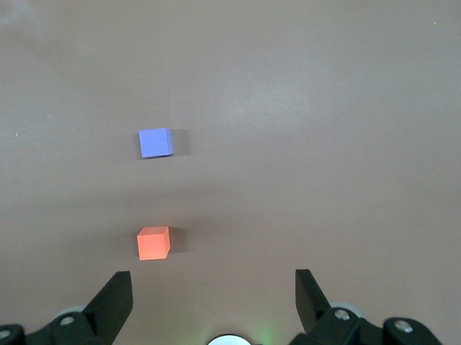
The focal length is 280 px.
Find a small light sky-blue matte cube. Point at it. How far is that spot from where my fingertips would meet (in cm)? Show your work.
Where the fingertips would meet: pixel (213, 274), depth ≈ 16.4 cm
Small light sky-blue matte cube: pixel (155, 140), depth ≈ 61.6 cm
Ahead = object depth - fingertip depth = 61.6 - 16.4 = 45.2 cm
Right of the fingertips ≈ -15.8 cm
Down from the fingertips ≈ -13.3 cm
Distance = sqrt(ahead^2 + right^2 + down^2) = sqrt(45.2^2 + (-15.8)^2 + (-13.3)^2) = 49.7 cm
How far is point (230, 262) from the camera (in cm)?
72.1
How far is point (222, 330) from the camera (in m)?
0.745
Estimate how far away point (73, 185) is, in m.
0.685
